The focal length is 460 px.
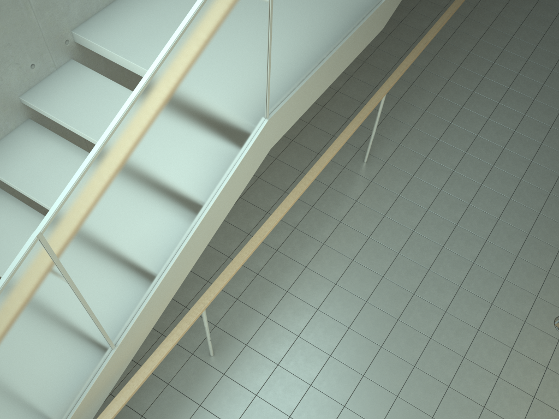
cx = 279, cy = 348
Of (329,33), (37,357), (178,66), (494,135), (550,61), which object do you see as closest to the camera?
(178,66)

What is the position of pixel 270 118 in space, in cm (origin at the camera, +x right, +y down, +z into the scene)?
(-5, -137, 276)

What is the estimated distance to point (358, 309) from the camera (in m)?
4.15

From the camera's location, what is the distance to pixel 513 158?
503 centimetres

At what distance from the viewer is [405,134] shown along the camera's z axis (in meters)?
5.09

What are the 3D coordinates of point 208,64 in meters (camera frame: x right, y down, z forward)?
(-0.31, -1.25, 2.04)

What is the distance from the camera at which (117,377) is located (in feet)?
9.30

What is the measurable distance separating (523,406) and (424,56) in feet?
14.6

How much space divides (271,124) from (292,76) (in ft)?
0.96

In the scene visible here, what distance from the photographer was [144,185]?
6.88 ft

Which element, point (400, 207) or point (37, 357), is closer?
point (37, 357)

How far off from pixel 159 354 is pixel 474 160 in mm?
4076

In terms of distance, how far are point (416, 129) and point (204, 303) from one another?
357 cm

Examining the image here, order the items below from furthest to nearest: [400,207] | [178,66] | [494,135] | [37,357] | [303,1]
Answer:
1. [494,135]
2. [400,207]
3. [303,1]
4. [37,357]
5. [178,66]

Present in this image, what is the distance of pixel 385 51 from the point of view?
5668 millimetres

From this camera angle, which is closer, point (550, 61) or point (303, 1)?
point (303, 1)

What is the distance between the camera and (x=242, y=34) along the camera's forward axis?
213 cm

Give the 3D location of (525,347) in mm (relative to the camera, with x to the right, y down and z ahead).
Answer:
(2170, -9, 4084)

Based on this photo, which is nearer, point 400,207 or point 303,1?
point 303,1

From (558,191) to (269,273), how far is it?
3.23m

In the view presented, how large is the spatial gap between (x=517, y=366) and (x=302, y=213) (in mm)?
2420

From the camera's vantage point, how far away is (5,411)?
210cm

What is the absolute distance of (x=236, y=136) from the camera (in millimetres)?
2573
